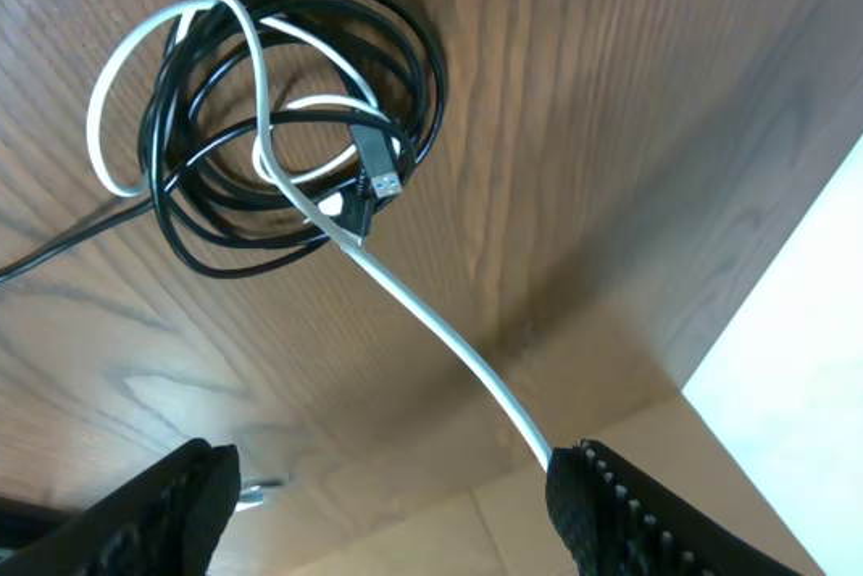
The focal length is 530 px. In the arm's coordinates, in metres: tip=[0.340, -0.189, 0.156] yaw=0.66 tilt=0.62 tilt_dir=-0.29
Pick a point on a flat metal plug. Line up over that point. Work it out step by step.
Flat metal plug: at (381, 170)
Where the gripper would land: (215, 34)
Error right in the picture ≈ 0.052 m
Error up in the picture ≈ -0.062 m
Picture right, in the arm's axes = (cos(yaw), sin(yaw)) = (cos(0.66), sin(0.66)) = (0.790, 0.613)
Picture up, in the arm's axes = (-sin(yaw), cos(yaw)) = (-0.613, 0.790)
Move = error right × picture right + error up × picture up = 0.052 × (0.790, 0.613) + (-0.062) × (-0.613, 0.790) = (0.079, -0.017) m
New position = tip + move = (0.340, -0.189) + (0.079, -0.017) = (0.419, -0.206) m
Length of the move = √(0.079² + (-0.017)²) = 0.081 m
Lined up already (within 0.02 m)? 0.081 ≥ 0.02, so no
